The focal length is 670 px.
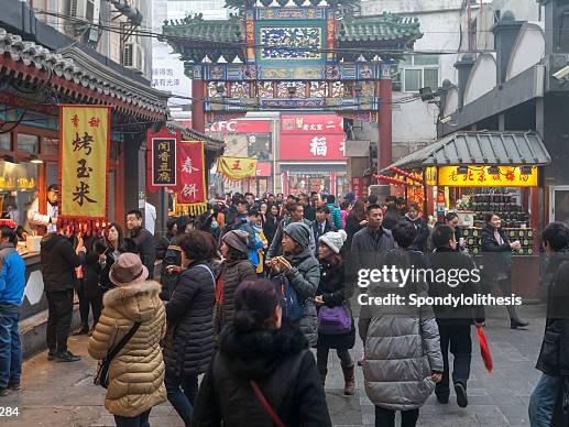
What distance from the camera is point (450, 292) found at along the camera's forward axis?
6411 millimetres

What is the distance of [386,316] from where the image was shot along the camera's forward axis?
4.86m

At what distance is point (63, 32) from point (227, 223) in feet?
17.1

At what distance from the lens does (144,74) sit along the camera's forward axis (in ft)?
69.4

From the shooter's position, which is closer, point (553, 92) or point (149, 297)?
point (149, 297)

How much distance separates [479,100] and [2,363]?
45.5 ft

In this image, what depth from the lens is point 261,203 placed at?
1695 centimetres

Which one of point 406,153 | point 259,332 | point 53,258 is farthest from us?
point 406,153

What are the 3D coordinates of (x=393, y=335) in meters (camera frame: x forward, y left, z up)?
(4.82, -0.78, -0.87)

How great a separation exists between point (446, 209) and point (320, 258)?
8.29 metres

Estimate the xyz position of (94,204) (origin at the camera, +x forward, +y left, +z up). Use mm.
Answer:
(8623, 2450, 120)

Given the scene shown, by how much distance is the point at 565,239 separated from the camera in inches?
198

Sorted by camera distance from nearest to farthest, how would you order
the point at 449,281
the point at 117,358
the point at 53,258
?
the point at 117,358 → the point at 449,281 → the point at 53,258

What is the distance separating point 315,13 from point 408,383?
19460 mm

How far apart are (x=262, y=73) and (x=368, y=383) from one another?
19.3m

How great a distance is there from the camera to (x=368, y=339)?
4.93m

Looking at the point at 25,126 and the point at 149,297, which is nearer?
the point at 149,297

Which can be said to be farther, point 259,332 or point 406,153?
point 406,153

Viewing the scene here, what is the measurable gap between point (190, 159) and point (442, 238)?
338 inches

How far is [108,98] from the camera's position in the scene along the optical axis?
9.41 m

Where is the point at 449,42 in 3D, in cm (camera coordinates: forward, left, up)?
(3193, -786, 815)

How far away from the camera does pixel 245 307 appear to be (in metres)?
3.02

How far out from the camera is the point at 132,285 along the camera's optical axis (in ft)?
15.1
